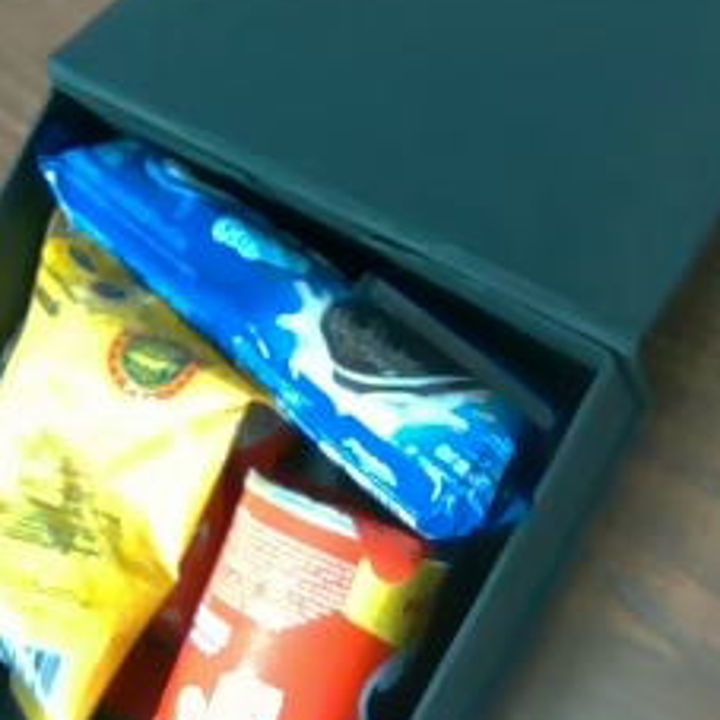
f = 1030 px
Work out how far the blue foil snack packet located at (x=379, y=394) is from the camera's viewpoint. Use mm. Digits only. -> 269
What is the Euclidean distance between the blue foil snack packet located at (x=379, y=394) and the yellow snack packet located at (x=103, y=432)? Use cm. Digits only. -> 8.5
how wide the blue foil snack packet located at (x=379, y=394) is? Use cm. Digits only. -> 3.7
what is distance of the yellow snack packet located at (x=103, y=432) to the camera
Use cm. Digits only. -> 29.6
